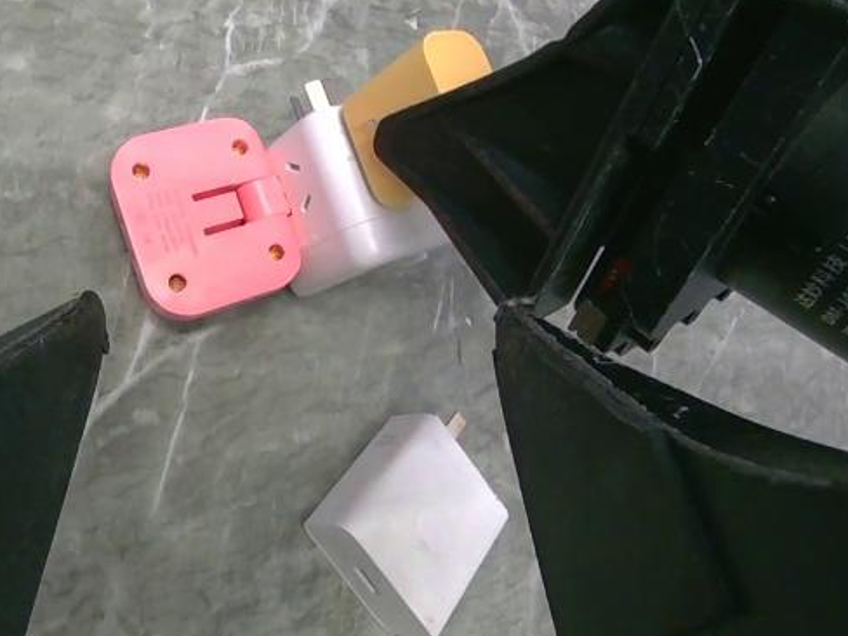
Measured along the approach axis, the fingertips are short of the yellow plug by 85 mm.
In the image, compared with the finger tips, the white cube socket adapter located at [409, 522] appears lower.
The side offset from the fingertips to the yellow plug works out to 40 mm right.
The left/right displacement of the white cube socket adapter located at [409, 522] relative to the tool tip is 35 mm right.
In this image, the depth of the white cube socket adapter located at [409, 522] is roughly 231 mm.
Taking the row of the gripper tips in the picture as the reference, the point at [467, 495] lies below it.
